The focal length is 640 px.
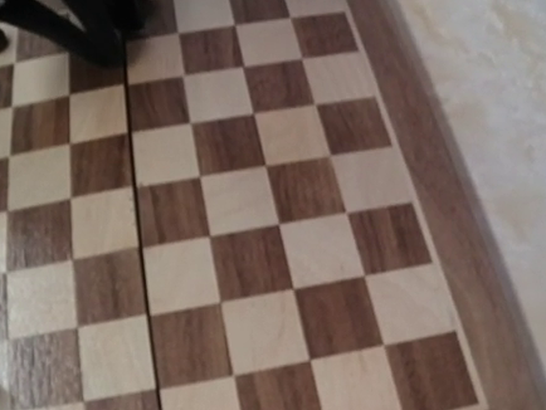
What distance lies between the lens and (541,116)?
1.095 feet

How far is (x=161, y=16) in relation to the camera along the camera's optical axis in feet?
1.110

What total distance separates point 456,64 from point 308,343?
0.194 metres

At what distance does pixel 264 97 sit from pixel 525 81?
153 millimetres

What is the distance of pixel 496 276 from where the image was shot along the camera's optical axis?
25.9 cm

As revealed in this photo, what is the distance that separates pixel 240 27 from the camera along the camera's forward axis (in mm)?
333

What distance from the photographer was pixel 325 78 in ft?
1.031

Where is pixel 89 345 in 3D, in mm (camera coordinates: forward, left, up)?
(245, 72, -55)

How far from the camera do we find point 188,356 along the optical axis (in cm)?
24.2

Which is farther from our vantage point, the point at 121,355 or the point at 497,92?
the point at 497,92

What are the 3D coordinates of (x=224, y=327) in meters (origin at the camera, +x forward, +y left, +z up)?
(0.248, 0.019, -0.048)

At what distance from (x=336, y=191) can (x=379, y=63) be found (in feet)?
0.267

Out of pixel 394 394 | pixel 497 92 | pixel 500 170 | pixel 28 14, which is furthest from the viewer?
pixel 497 92

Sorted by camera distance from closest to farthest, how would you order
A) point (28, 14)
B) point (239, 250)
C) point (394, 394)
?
point (394, 394) < point (239, 250) < point (28, 14)

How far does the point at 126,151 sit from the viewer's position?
292mm

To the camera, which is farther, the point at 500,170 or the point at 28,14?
the point at 500,170

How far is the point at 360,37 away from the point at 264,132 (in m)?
0.081

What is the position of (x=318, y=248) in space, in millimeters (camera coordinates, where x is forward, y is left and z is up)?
(266, -19, -18)

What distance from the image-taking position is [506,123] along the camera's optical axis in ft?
1.085

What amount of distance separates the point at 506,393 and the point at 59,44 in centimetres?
25.5

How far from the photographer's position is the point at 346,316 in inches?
9.85

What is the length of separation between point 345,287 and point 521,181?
0.120m

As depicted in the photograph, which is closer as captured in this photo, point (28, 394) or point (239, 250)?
point (28, 394)
